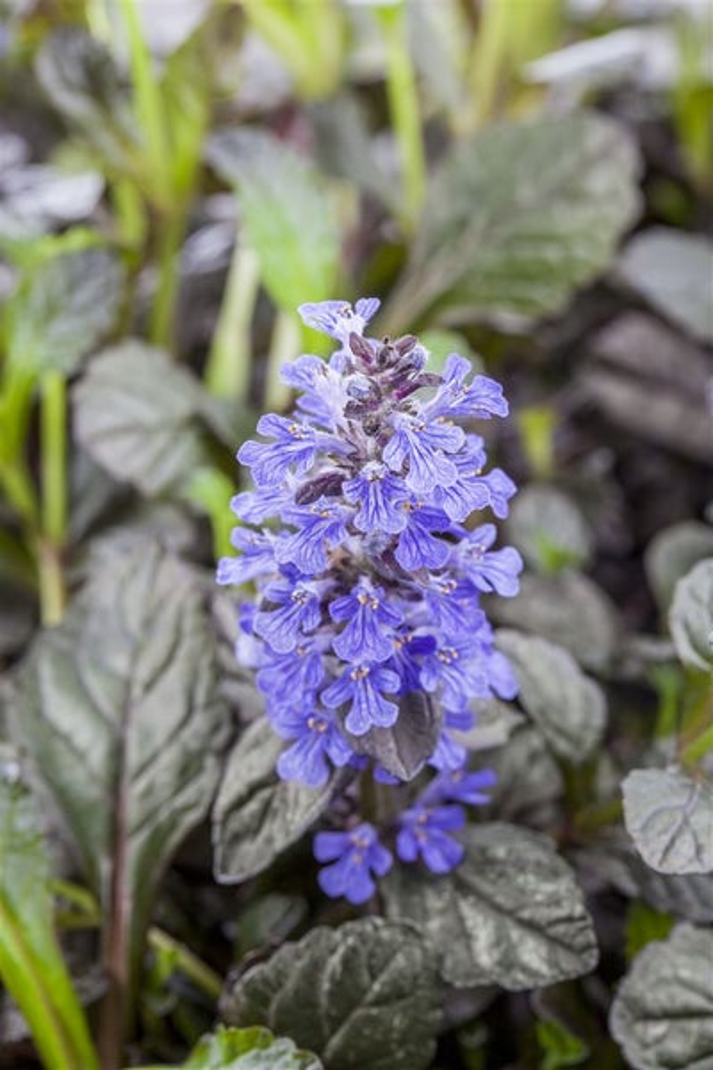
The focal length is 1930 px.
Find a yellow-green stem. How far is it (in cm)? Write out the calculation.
Pixel: (405, 115)
Edge pixels: (394, 9), (412, 230)
Apparent size = √((412 − 394)² + (230 − 9)²) = 222 px
Real size ≈ 4.9 cm
Depth = focal length × real size ÷ apparent size = 1930 × 4.9 ÷ 222 = 42.6 cm
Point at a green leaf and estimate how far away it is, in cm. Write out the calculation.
Pixel: (125, 726)
Edge pixels: (132, 544), (132, 979)
Apparent size = 979 − 544 = 435 px
Real size ≈ 7.2 cm
Depth = focal length × real size ÷ apparent size = 1930 × 7.2 ÷ 435 = 31.9 cm
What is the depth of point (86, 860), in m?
0.319
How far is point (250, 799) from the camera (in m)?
0.285
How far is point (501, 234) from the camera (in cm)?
39.8
